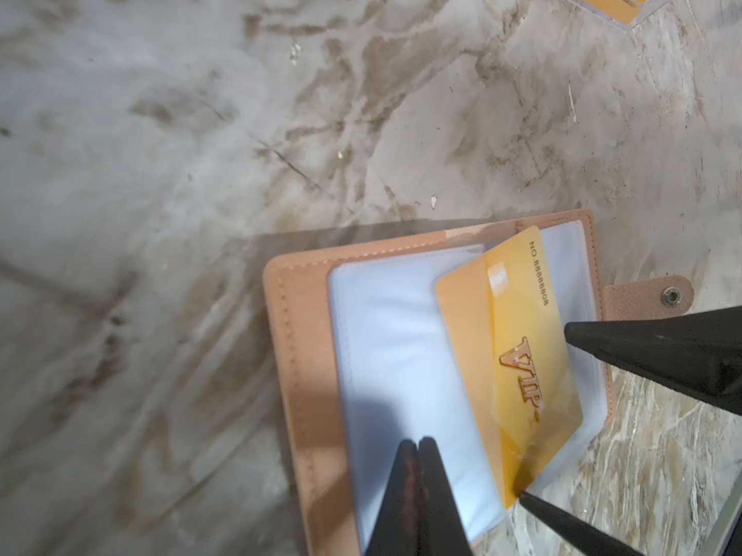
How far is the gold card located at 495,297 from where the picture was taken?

4.8 in

